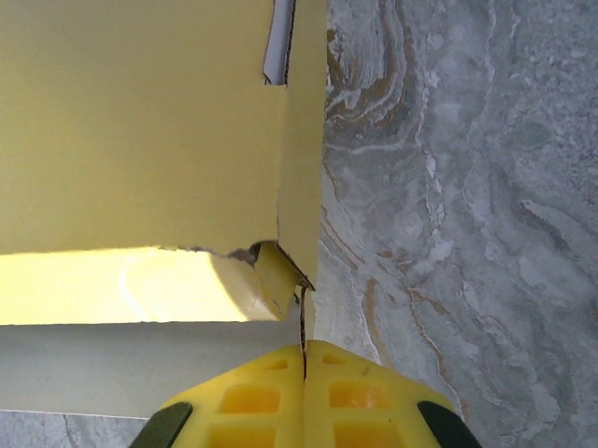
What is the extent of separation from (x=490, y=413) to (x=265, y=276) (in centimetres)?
10.5

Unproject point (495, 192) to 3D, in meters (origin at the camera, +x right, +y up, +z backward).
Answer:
(0.070, 0.011, -0.131)

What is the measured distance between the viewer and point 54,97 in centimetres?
7.8

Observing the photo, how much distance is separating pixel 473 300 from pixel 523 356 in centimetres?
2.4

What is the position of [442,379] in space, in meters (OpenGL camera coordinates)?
(0.051, -0.056, -0.130)

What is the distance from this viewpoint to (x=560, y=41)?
0.130 meters

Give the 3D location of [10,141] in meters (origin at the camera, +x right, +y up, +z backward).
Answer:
(-0.064, 0.018, -0.080)

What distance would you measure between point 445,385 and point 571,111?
107 millimetres

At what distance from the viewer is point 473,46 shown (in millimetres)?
137

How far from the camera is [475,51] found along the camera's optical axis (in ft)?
0.447

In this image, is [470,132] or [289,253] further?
[470,132]

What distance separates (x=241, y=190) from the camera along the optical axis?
0.068m

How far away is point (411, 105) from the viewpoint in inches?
5.51

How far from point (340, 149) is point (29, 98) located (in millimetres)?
100

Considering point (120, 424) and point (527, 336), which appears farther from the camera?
point (120, 424)

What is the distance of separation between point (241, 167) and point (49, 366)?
0.155 m

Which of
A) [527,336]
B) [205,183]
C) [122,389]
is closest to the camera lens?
[205,183]

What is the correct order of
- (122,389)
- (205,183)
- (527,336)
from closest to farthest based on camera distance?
1. (205,183)
2. (527,336)
3. (122,389)

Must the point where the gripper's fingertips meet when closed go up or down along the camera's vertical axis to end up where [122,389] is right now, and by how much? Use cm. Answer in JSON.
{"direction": "down", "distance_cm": 3.5}

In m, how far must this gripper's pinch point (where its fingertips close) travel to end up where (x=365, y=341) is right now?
0.050

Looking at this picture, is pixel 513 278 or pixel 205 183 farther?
pixel 513 278

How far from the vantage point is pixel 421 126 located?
0.139 meters

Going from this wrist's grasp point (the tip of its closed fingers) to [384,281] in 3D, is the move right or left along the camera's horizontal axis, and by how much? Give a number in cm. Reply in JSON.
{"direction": "right", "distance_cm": 3.1}

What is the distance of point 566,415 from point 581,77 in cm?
11.6

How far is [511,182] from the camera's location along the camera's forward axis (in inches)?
5.11

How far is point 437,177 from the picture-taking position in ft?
0.445

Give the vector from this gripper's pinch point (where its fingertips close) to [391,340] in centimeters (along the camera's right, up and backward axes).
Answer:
(3.3, -0.8, -4.1)
